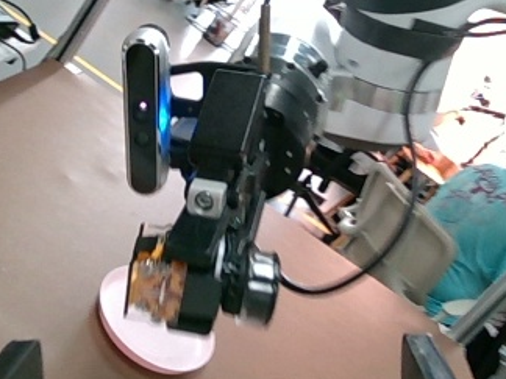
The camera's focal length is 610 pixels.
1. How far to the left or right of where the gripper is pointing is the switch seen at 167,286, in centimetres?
5.9 cm left.
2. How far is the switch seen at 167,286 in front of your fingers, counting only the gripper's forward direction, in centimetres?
26.4 cm.
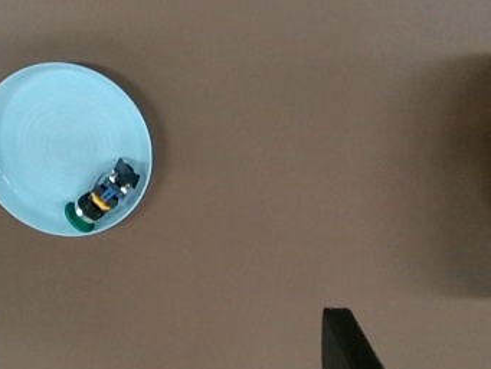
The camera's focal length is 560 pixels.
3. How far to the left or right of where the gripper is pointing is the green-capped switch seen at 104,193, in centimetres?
8.0 cm left.
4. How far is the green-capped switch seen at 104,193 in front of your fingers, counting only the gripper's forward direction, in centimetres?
38.1 cm.
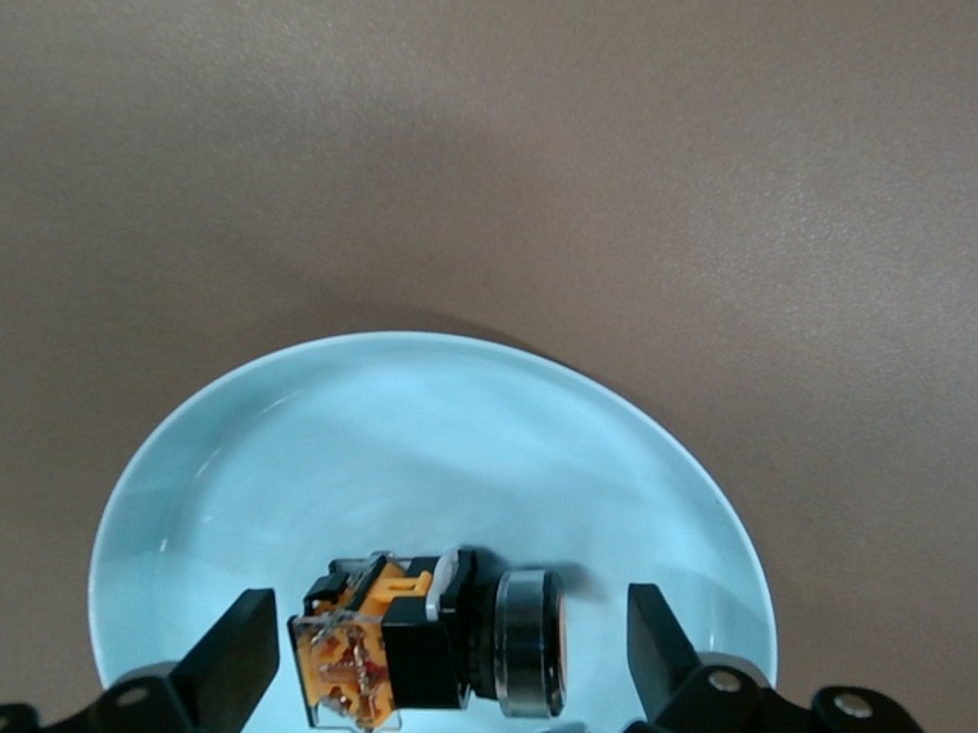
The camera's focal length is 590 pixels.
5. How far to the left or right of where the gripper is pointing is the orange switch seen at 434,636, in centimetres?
0.4 cm left.
